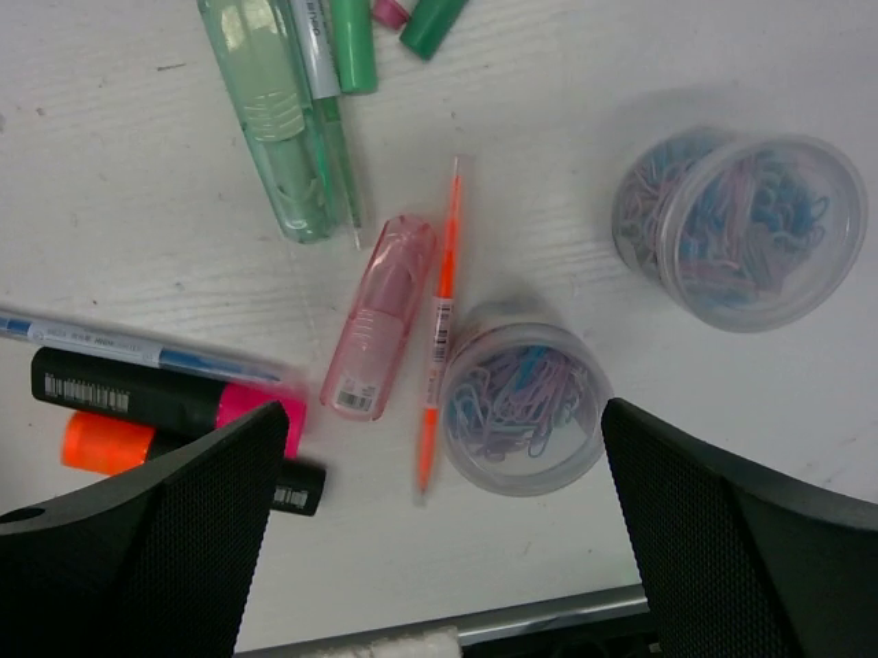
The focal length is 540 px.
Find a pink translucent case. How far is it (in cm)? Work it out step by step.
Pixel: (377, 315)
Endpoints: (346, 417), (417, 217)
Span in pixels = √((417 - 346)² + (417 - 217)²) = 212 px
Real span ≈ 8.4 cm
Depth = focal length × real span / span in pixels = 540 × 8.4 / 212 = 21.4 cm
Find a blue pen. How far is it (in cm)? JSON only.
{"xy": [125, 344], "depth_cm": 20.8}
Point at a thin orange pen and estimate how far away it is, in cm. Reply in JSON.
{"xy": [445, 277], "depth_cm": 20.4}
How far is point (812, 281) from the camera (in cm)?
16.4
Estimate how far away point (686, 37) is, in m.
0.18
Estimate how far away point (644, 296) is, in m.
0.22
